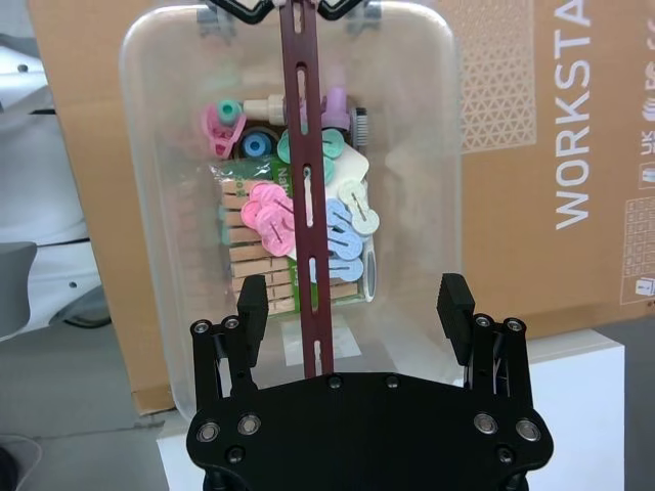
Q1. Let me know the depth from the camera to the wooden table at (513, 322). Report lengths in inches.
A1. Not in frame.

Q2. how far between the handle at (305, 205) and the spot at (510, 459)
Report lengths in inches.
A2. 5.9 inches.

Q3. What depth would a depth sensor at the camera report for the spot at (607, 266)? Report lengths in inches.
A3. 18.0 inches.

